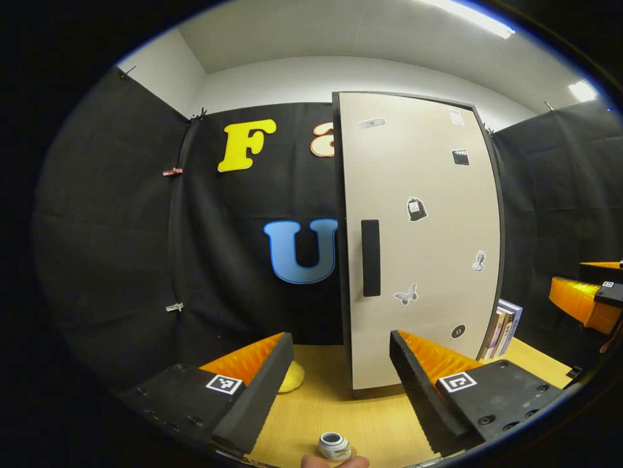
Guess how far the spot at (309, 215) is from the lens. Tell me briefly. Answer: Somewhere near 86.9cm.
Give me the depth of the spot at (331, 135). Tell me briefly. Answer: I'd say 89.2cm.
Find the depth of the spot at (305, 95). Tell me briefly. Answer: It's about 91.3cm away.
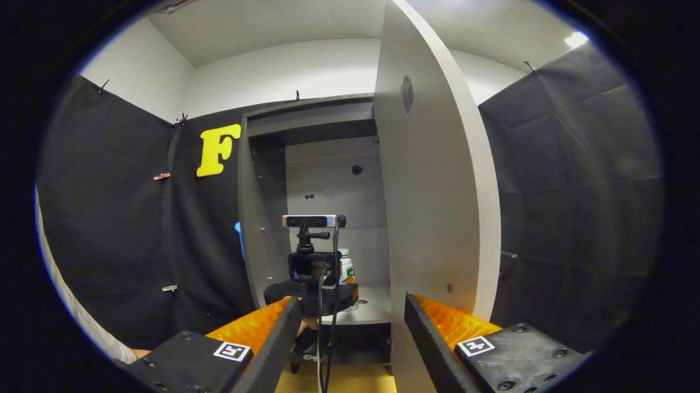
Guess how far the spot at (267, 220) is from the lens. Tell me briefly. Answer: Somewhere near 55.0cm.
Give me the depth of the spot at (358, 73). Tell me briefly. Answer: I'd say 112.2cm.
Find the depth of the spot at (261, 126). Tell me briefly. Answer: It's about 48.8cm away.
